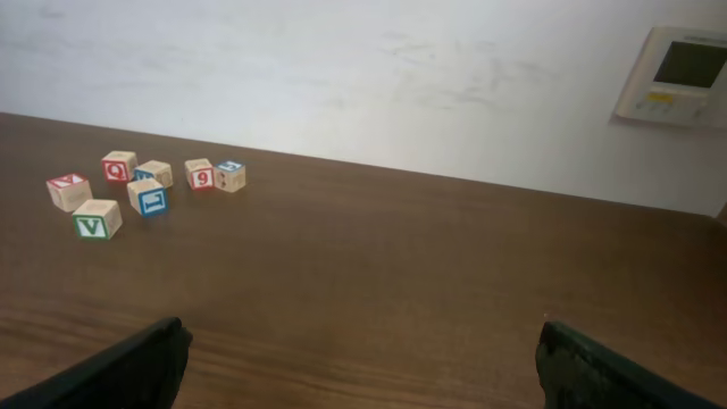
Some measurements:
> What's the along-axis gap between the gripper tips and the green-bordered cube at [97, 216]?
roughly 256 mm
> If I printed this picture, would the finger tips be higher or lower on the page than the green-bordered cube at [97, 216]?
lower
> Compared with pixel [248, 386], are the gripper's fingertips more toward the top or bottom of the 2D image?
top
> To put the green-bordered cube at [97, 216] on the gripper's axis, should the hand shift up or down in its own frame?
down
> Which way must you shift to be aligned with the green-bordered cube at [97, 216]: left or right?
left
